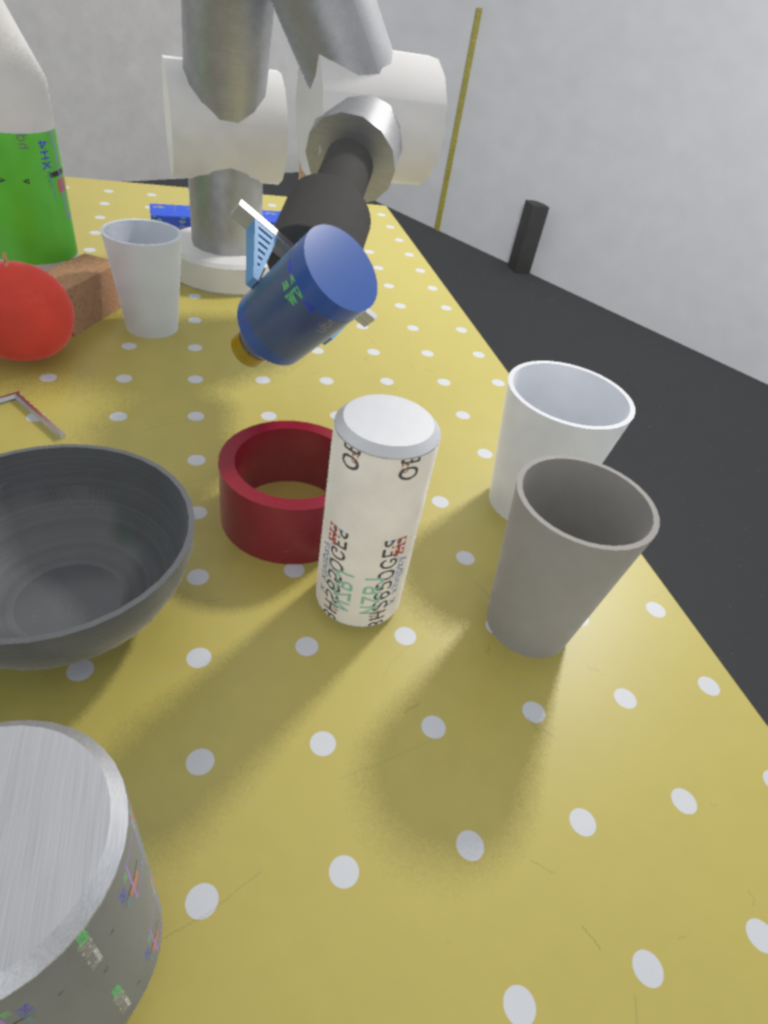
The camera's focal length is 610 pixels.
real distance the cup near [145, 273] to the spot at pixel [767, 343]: 2.75m.
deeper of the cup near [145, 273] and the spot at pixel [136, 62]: The spot at pixel [136, 62].
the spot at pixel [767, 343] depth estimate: 2.54m.
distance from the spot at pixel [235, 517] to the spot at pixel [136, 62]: 3.75m.
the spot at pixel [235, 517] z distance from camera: 0.38m.
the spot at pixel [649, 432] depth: 2.14m.
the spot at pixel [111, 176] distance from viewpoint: 3.32m.
